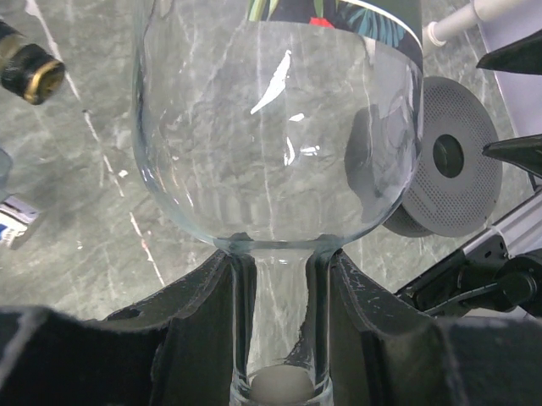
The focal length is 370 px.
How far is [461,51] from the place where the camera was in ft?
1.81

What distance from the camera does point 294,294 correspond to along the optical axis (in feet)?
0.36

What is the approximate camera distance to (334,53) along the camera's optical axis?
0.08 m

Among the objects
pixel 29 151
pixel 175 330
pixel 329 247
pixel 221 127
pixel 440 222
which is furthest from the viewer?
pixel 440 222

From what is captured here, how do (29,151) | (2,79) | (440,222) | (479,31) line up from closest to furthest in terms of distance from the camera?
1. (2,79)
2. (29,151)
3. (440,222)
4. (479,31)

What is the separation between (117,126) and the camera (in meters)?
0.36

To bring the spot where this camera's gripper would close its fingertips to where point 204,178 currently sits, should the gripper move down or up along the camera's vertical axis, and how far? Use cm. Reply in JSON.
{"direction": "up", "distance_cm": 2.4}

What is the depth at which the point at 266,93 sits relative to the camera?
83 mm

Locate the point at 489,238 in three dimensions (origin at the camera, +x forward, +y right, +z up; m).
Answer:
(0.530, 0.333, -0.055)

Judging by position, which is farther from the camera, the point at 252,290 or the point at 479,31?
the point at 479,31

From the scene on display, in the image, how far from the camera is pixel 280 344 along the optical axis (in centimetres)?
11.0

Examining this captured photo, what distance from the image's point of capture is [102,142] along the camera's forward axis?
35.2 centimetres

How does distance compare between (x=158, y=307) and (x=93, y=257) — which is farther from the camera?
(x=93, y=257)

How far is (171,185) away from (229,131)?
0.02m

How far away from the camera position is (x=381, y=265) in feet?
1.50

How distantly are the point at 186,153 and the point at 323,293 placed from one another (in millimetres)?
58

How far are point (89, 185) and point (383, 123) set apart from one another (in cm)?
31.8

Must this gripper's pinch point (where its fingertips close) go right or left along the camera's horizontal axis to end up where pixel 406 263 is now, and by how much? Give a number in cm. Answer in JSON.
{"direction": "right", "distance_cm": 17.5}

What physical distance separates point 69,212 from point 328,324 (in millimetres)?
299

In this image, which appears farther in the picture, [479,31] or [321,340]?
[479,31]

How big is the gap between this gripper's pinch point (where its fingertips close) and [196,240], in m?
0.24

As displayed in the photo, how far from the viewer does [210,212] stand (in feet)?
0.32

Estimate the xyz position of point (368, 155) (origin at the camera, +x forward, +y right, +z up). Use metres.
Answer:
(0.093, 0.026, 0.012)

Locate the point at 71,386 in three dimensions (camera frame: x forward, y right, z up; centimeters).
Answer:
(4.1, -2.2, -2.0)

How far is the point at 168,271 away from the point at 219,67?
309 millimetres

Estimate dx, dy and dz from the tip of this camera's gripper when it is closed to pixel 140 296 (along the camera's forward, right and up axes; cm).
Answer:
(20.3, -12.9, -6.9)

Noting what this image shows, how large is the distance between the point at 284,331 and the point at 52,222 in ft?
0.97
